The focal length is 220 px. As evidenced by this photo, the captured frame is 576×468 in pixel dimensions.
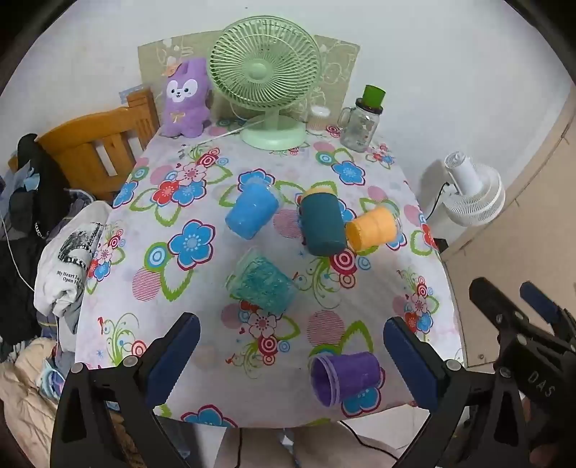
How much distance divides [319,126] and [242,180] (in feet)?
0.941

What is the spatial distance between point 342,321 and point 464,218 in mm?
654

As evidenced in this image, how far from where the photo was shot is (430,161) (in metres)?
0.714

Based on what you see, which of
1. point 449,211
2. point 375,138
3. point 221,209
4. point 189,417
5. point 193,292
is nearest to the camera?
point 189,417

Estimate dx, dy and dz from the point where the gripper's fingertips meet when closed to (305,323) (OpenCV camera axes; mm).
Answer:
(22, 70, 178)

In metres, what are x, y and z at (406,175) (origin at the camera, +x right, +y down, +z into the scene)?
(0.486, -0.312, 0.793)

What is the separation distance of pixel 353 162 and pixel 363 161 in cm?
3.4

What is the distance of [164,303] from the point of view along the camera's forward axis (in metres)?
0.292

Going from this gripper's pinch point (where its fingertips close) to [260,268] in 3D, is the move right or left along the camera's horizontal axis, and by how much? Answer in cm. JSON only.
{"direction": "left", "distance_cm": 3.7}

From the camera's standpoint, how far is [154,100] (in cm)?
44.8

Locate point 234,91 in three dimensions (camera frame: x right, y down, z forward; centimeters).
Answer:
(-10.7, -30.6, 33.7)

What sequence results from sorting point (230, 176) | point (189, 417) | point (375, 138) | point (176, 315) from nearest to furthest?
point (189, 417)
point (176, 315)
point (230, 176)
point (375, 138)

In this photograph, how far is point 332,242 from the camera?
0.329 m

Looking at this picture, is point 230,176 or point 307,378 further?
point 230,176

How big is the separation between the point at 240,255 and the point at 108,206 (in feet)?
1.885

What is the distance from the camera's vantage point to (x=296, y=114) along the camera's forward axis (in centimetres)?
57.1

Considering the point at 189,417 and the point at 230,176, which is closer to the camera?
the point at 189,417

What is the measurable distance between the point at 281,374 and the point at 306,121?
2.128 ft

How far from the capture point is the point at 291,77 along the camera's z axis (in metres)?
0.300

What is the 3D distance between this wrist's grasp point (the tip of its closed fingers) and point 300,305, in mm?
196

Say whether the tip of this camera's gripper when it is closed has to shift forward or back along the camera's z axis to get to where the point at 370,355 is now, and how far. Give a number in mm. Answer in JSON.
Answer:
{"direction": "forward", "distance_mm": 120}

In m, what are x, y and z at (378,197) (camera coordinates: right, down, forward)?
(0.199, -0.121, 0.460)

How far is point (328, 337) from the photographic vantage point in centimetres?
30.2

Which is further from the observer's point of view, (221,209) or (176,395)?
(221,209)

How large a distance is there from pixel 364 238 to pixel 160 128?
0.646 meters

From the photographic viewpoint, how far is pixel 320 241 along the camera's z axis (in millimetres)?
326

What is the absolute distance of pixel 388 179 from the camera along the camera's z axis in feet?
1.644
